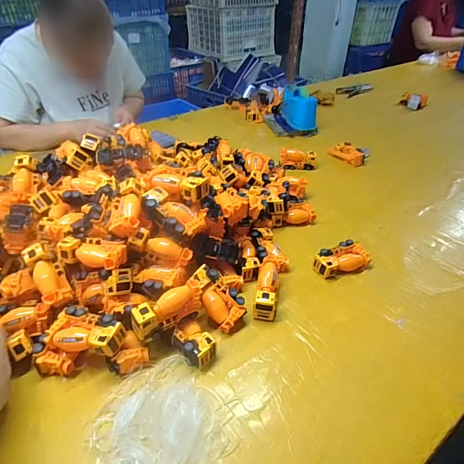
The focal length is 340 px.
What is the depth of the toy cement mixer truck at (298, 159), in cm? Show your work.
Edges: (279, 158), (316, 160)
Actual size ≈ 10.5 cm
Size in pixels = √((316 − 279)² + (160 − 158)²) = 37 px
Distance from the camera = focal length × actual size / size in pixels = 340 × 10.5 / 37 = 96.5 cm
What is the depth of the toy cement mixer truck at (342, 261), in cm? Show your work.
Edges: (314, 270), (368, 252)
Actual size ≈ 10.8 cm
Size in pixels = √((368 − 314)² + (270 − 252)²) = 57 px
Distance from the camera = focal length × actual size / size in pixels = 340 × 10.8 / 57 = 64.4 cm
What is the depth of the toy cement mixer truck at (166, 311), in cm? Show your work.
Edges: (132, 329), (201, 292)
Actual size ≈ 11.5 cm
Size in pixels = √((201 − 132)² + (329 − 292)²) = 78 px
Distance from the camera = focal length × actual size / size in pixels = 340 × 11.5 / 78 = 50.1 cm
